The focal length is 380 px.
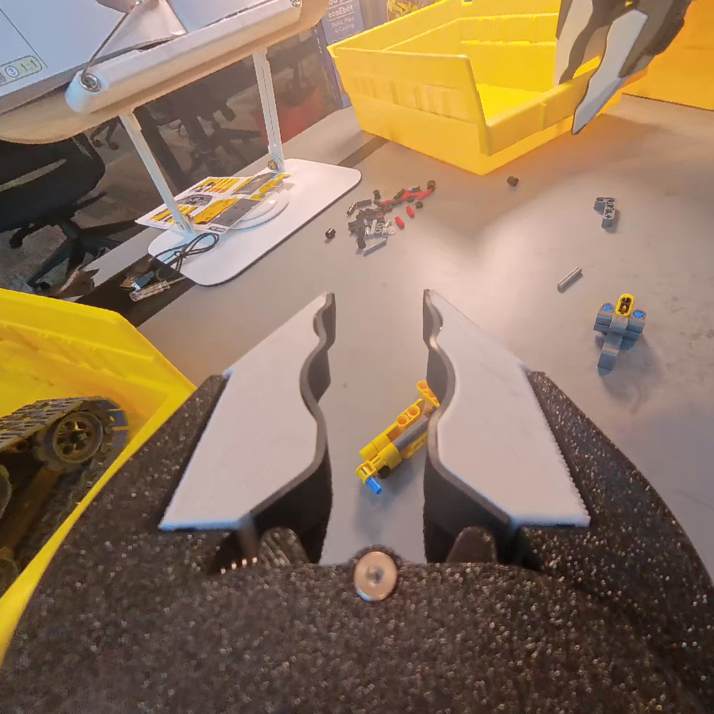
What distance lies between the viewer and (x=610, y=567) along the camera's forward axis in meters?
0.06

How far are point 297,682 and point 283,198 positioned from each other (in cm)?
45.2

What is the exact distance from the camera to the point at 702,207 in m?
0.26

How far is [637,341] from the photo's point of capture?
0.21 m

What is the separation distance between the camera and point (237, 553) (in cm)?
6.5

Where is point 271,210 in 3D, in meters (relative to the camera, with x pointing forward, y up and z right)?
(0.422, 0.167, -0.093)

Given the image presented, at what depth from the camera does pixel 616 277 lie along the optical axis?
9.64 inches

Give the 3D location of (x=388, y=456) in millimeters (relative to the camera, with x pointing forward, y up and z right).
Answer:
(198, -50, 18)

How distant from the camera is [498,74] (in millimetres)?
489

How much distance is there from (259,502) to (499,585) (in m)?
0.04

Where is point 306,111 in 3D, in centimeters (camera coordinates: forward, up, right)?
(190.7, 127.9, -25.0)

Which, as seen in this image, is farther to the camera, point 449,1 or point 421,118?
point 449,1

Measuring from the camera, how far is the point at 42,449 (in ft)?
0.76

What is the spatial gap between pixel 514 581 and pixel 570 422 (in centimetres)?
4.0

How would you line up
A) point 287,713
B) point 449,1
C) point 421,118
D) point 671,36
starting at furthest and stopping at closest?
1. point 449,1
2. point 421,118
3. point 671,36
4. point 287,713

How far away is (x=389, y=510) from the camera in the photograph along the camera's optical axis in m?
0.20

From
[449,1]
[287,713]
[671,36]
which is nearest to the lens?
[287,713]

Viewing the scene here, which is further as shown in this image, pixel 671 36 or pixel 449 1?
pixel 449 1

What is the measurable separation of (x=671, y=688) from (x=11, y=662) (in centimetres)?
7.9

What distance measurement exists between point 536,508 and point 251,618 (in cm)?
4.6

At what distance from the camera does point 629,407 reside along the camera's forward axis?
0.19 metres

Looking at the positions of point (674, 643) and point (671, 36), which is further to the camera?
point (671, 36)

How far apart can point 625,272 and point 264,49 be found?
37.9cm
